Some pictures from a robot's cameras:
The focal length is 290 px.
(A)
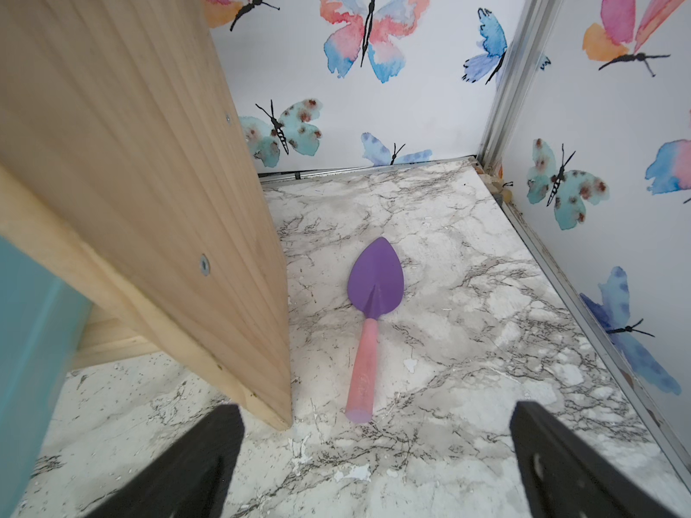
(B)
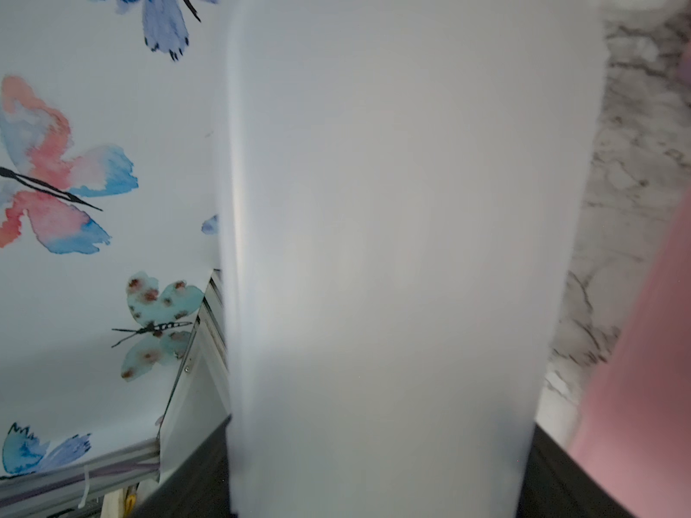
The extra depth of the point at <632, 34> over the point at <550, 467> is 3 inches.
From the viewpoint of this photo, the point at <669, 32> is 5 inches away.
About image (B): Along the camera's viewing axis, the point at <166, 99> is 12 inches out.
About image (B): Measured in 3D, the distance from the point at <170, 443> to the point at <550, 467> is 21 inches.
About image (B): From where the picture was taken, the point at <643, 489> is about 5 inches away.
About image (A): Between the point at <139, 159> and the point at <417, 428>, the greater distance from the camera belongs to the point at <417, 428>.
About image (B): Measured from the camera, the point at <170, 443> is 18 inches away.
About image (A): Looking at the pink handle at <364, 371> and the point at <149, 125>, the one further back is the pink handle at <364, 371>.
